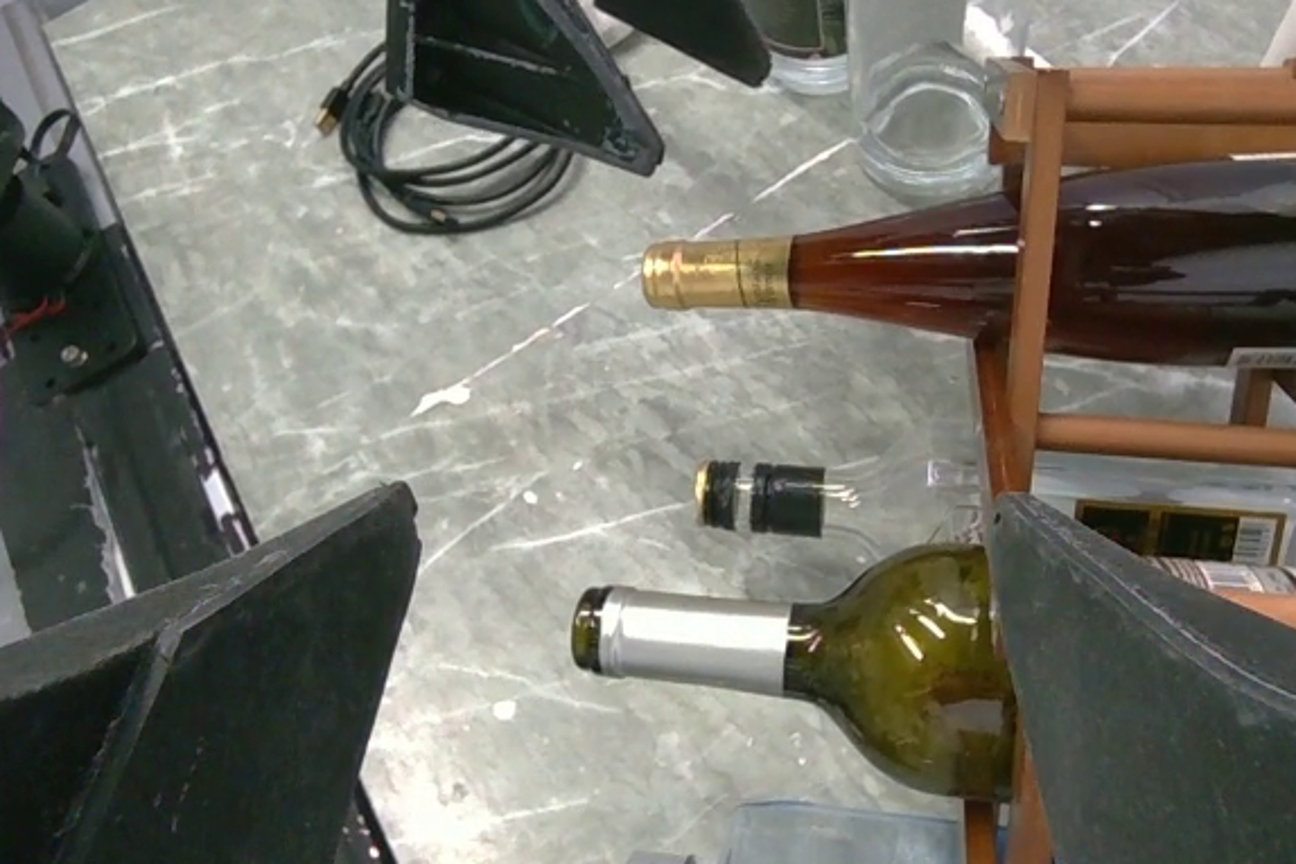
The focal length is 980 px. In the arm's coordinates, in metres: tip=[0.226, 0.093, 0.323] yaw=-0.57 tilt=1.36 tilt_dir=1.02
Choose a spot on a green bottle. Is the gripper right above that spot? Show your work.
Green bottle: at (879, 655)
Going straight down, the gripper lands at: (820, 776)
Offset right in the picture ≈ 0.027 m
Offset up in the picture ≈ 0.013 m
Picture right, in the arm's axes = (cos(yaw), sin(yaw)) = (cos(-0.57), sin(-0.57)) = (0.842, -0.540)
Picture up, in the arm's axes = (-sin(yaw), cos(yaw)) = (0.540, 0.842)
Move = offset right × picture right + offset up × picture up = 0.027 × (0.842, -0.540) + 0.013 × (0.540, 0.842) = (0.030, -0.004) m
Target = tip + move = (0.226, 0.093) + (0.030, -0.004) = (0.256, 0.089) m
Distance to move = √(0.030² + (-0.004)²) = 0.030 m
Lined up (within 0.02 m)? 0.030 ≥ 0.02, so no
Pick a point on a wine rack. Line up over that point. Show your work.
Wine rack: at (1105, 116)
Going straight down, the gripper lands at: (820, 776)
Offset right in the picture ≈ 0.104 m
Offset up in the picture ≈ 0.155 m
Picture right, in the arm's axes = (cos(yaw), sin(yaw)) = (cos(-0.57), sin(-0.57)) = (0.842, -0.540)
Picture up, in the arm's axes = (-sin(yaw), cos(yaw)) = (0.540, 0.842)
Move = offset right × picture right + offset up × picture up = 0.104 × (0.842, -0.540) + 0.155 × (0.540, 0.842) = (0.171, 0.074) m
Target = tip + move = (0.226, 0.093) + (0.171, 0.074) = (0.397, 0.167) m
Distance to move = √(0.171² + 0.074²) = 0.186 m
Already lined up (within 0.02 m)? 0.186 ≥ 0.02, so no
